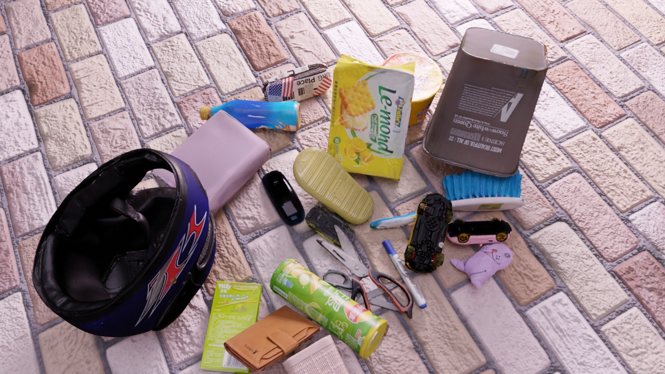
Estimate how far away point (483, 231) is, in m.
0.903
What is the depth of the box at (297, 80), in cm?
108.4
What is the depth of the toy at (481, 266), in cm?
90.0
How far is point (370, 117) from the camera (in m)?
0.927
